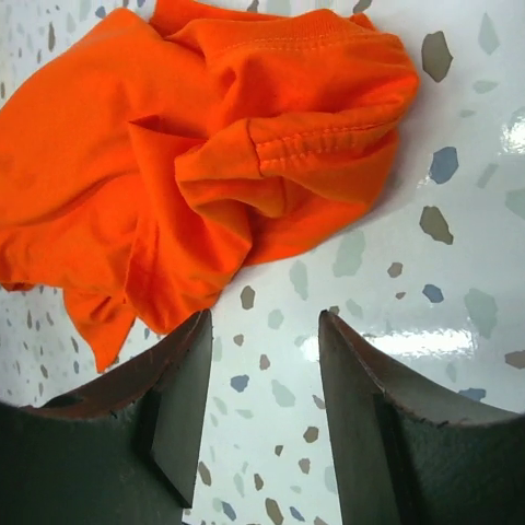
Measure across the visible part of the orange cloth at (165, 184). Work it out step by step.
Real size ≈ 18.8 cm
Opposite edges: (81, 40), (225, 285)
Apparent size = √((225 - 81)² + (285 - 40)²) = 284 px
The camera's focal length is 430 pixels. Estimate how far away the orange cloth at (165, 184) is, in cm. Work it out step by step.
Distance = focal length × real size / apparent size = 430 × 18.8 / 284 = 28.5 cm
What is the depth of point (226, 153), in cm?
17.1
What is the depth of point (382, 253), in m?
0.207
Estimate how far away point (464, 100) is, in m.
0.174
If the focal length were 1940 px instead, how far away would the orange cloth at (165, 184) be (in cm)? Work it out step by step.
Distance = focal length × real size / apparent size = 1940 × 18.8 / 284 = 128.4 cm
